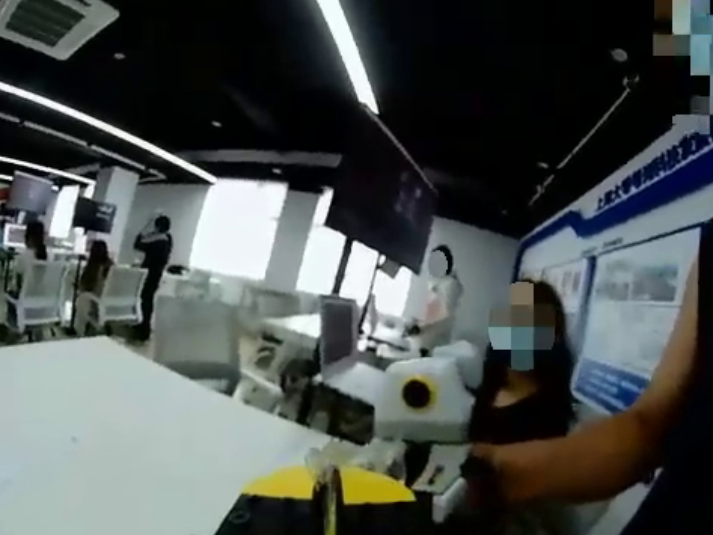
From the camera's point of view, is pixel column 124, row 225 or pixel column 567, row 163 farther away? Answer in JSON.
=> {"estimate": "pixel column 124, row 225"}
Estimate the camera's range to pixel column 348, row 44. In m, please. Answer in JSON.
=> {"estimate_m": 1.53}
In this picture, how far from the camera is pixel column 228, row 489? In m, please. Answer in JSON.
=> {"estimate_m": 0.41}
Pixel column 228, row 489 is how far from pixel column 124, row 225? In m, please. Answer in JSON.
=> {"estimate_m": 6.43}
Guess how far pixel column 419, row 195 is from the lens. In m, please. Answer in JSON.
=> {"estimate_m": 1.12}
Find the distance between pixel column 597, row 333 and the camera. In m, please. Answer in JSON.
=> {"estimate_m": 1.65}
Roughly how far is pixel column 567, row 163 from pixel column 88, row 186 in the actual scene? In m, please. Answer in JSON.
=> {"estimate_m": 7.96}
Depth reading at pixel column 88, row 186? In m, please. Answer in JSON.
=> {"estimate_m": 4.76}
